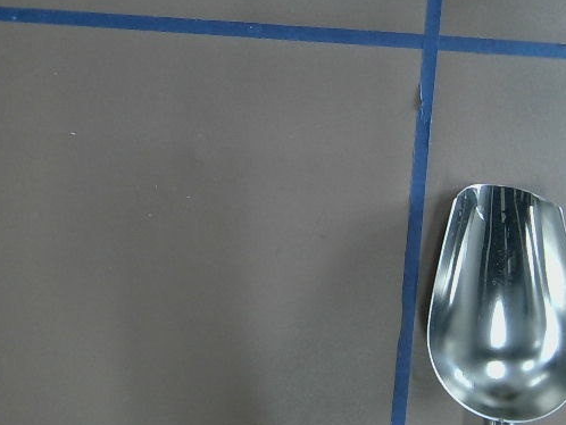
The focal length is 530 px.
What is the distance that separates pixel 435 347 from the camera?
0.348m

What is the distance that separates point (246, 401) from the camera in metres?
0.368

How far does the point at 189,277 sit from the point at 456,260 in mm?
181

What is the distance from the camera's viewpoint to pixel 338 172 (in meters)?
0.360

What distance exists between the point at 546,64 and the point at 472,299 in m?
0.167

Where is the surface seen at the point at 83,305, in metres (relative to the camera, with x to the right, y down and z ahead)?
(-0.139, 0.065, 0.366)

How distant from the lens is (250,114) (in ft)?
1.180

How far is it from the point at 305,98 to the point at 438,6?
0.357 feet

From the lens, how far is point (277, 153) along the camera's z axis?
36.0 cm

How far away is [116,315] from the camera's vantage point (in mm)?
366

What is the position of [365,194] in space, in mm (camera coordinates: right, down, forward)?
(56, -12, 361)

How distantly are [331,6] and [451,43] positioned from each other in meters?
0.085

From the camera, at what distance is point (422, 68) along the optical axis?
35.7cm

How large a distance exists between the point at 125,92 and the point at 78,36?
0.050 meters

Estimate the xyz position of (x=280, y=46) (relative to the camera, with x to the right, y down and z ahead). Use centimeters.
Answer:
(-0.2, -11.3, 35.8)

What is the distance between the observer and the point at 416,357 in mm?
364

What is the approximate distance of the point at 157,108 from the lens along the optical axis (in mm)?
360

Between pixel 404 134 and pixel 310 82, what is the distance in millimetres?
73
